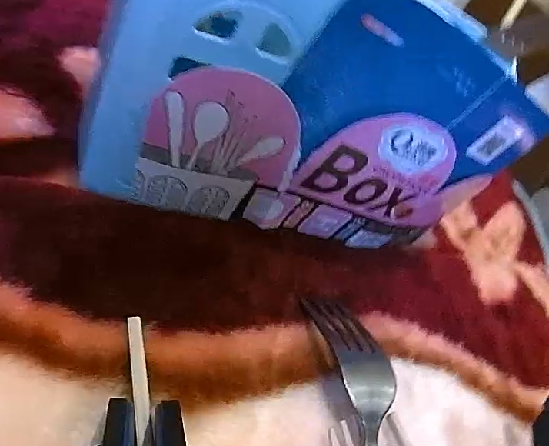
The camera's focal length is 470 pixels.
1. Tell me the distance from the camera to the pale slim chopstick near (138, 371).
12.0cm from the camera.
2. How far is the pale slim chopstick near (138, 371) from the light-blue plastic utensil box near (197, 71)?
~8.9cm
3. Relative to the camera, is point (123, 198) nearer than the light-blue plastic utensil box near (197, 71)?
No.
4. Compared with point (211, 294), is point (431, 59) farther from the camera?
No.
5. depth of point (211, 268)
The camera is 16.9cm from point (211, 268).
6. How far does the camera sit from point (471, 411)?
That's 19.3cm.
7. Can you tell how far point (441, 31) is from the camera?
Roughly 12.9cm from the viewpoint.
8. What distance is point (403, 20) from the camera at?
Close to 12.5cm.
